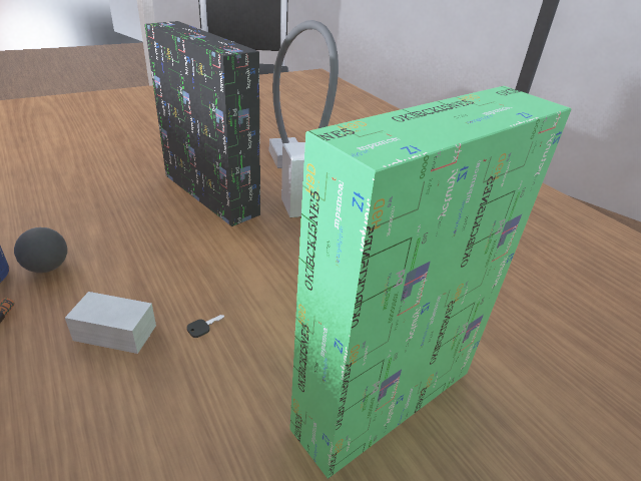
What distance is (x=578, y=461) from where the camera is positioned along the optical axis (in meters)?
0.436

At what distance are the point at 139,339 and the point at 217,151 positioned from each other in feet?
0.949

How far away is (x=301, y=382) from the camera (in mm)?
384

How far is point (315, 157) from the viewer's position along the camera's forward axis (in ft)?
0.875

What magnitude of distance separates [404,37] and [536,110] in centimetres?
256.5

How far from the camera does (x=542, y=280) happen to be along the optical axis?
26.00 inches

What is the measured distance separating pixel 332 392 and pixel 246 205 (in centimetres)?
42.5

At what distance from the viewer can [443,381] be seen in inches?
18.58

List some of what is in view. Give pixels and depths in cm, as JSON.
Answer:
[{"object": "block", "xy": [111, 322], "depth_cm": 49.1}, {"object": "box", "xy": [208, 116], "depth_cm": 64.5}, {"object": "ball", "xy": [40, 250], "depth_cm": 56.5}]

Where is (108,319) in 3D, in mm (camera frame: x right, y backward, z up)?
(-228, -494, -85)

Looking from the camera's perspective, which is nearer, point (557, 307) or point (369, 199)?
point (369, 199)

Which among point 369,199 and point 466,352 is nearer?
point 369,199

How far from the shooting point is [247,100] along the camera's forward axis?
624 mm

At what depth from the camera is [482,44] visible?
2369mm

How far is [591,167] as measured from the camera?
89.37 inches

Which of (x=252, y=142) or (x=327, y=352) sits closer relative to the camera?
(x=327, y=352)

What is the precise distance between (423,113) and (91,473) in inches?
15.78

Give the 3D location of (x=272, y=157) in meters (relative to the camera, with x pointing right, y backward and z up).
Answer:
(-0.095, -0.914, 0.165)
